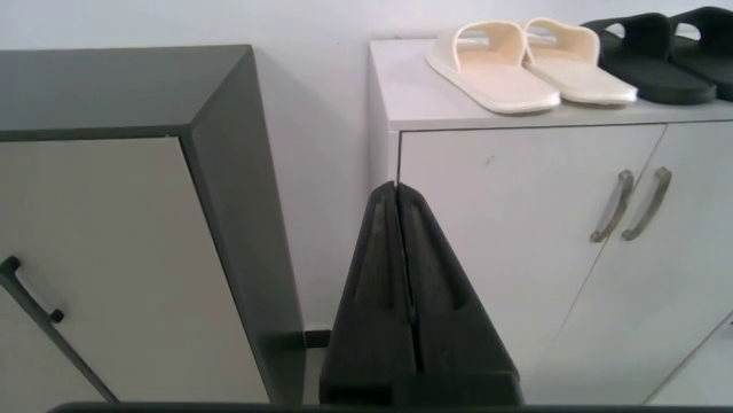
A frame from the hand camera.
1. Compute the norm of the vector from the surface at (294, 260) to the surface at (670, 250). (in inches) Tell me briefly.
Close to 23.9 inches.
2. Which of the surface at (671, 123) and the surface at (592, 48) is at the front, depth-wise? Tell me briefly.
The surface at (671, 123) is closest.
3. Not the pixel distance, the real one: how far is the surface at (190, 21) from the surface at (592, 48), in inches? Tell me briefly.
Looks like 21.3 inches.
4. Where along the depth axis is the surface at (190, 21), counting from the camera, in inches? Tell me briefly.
I'd estimate 21.0 inches.
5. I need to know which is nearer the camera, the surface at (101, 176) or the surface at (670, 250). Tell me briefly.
Pretty sure it's the surface at (101, 176).
